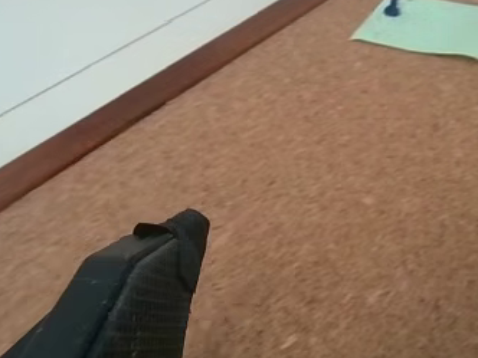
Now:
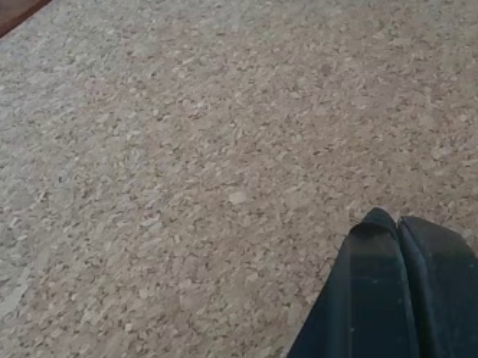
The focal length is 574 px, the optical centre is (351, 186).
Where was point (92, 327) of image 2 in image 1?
[273, 261]
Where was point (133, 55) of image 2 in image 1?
[302, 98]
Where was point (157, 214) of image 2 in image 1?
[315, 203]
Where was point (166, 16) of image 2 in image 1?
[326, 74]
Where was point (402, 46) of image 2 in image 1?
out of view
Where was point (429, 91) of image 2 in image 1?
out of view
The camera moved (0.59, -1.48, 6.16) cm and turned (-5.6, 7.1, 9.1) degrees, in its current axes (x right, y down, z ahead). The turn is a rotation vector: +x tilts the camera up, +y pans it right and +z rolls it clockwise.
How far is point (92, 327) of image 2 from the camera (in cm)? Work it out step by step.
Same point in image 1: (273, 261)
Lens distortion: small
Corrected for the turn = (273, 261) rotated by (5.6, -7.1, -9.1) degrees = (209, 223)
Disparity in x = 209 - 92 = 117 px
Pixels from centre = 209 - 351 = -142 px
Depth = (focal length * move right - pixels from centre * move ahead) / disparity = (574 * 0.59 - (-142) * 6.16) / 117 = (338.66 - (-874.72)) / 117 = 1213.38 / 117 = 10.4 cm
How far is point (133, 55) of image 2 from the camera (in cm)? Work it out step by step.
Same point in image 1: (302, 98)
Lens distortion: small
Corrected for the turn = (302, 98) rotated by (5.6, -7.1, -9.1) degrees = (209, 52)
Disparity in x = 209 - 133 = 76 px
Pixels from centre = 209 - 351 = -142 px
Depth = (focal length * move right - pixels from centre * move ahead) / disparity = (574 * 0.59 - (-142) * 6.16) / 76 = (338.66 - (-874.72)) / 76 = 1213.38 / 76 = 16.0 cm
